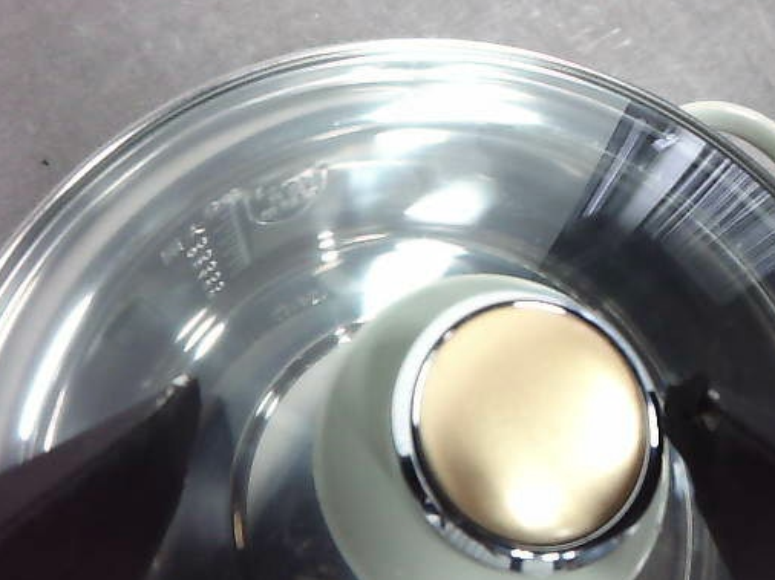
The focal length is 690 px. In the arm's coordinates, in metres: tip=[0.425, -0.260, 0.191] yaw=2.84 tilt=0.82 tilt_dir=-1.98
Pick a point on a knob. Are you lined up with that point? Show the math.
Knob: pixel (529, 427)
Going straight down, the gripper lands at: (436, 398)
Offset right in the picture ≈ 0.013 m
Offset up in the picture ≈ -0.009 m
Picture right, in the arm's axes = (cos(yaw), sin(yaw)) = (cos(2.84), sin(2.84)) = (-0.955, 0.297)
Picture up, in the arm's axes = (-sin(yaw), cos(yaw)) = (-0.297, -0.955)
Move = offset right × picture right + offset up × picture up = 0.013 × (-0.955, 0.297) + (-0.009) × (-0.297, -0.955) = (-0.010, 0.012) m
Goal = tip + move = (0.425, -0.260) + (-0.010, 0.012) = (0.415, -0.248) m
Distance to move = √((-0.010)² + 0.012²) = 0.016 m
Lined up (within 0.02 m)? 0.016 < 0.02, so yes
